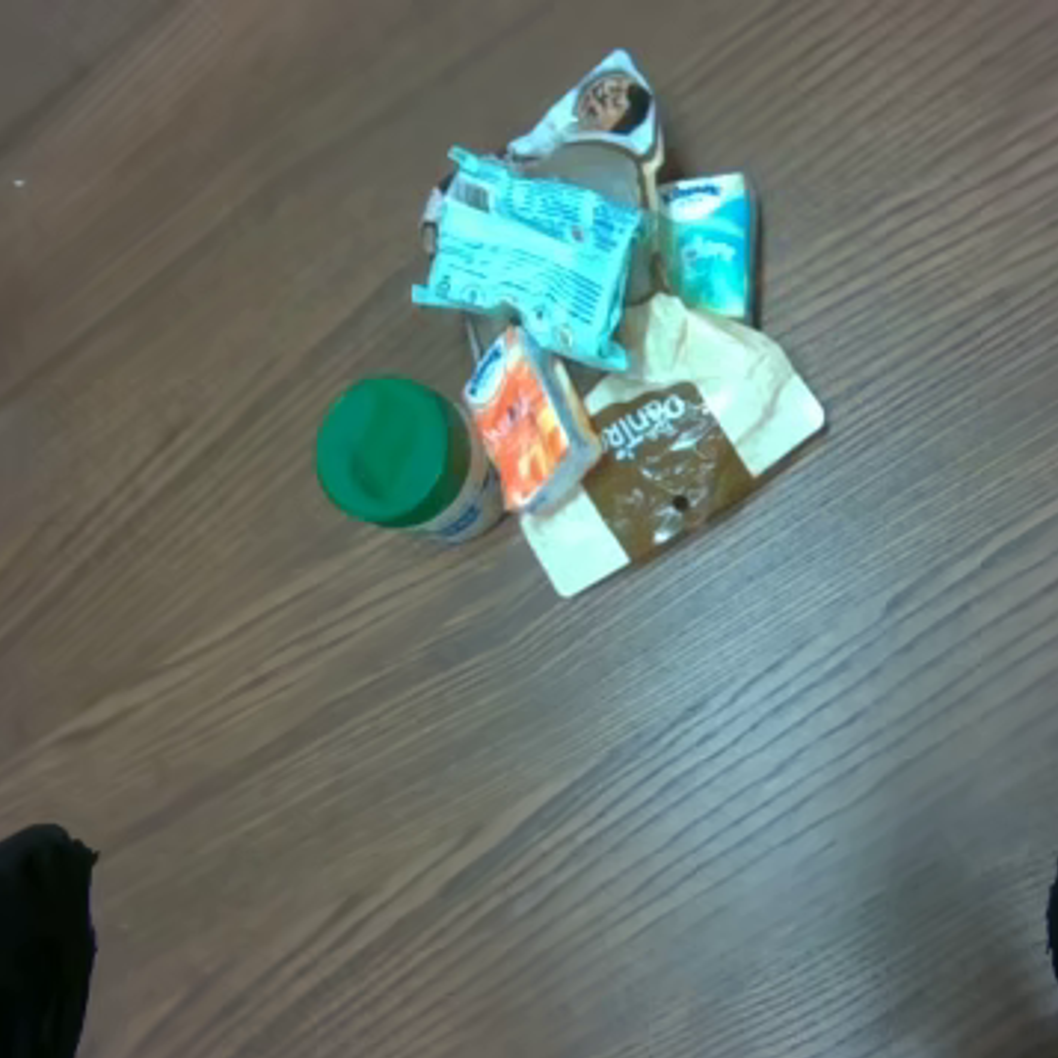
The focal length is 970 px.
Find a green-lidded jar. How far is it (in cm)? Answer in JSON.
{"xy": [407, 475], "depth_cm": 41.5}
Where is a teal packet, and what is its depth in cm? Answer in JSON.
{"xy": [703, 203], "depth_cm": 45.1}
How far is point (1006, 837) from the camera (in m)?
0.40
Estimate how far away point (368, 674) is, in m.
0.50
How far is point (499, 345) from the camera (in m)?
0.45
